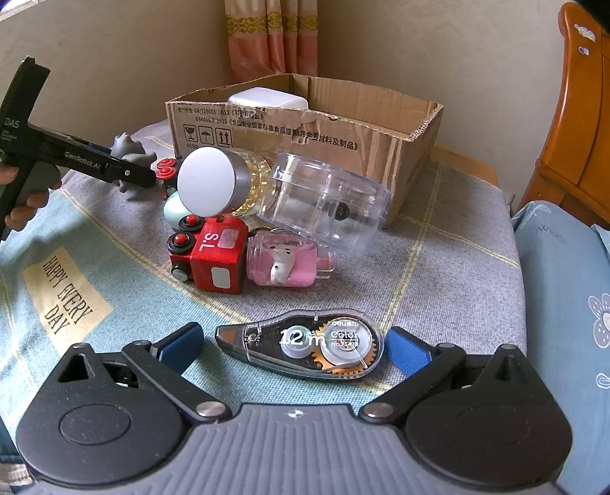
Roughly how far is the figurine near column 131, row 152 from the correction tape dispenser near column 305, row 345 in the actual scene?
25.2 cm.
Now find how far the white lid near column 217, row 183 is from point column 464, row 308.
17.4 cm.
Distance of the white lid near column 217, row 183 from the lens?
14.4 cm.
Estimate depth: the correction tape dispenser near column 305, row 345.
13.6 cm.
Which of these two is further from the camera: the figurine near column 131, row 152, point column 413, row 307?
The figurine near column 131, row 152.
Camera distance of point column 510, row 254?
20.7 cm.
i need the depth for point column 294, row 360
13.3 cm.
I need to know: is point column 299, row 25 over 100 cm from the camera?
No.
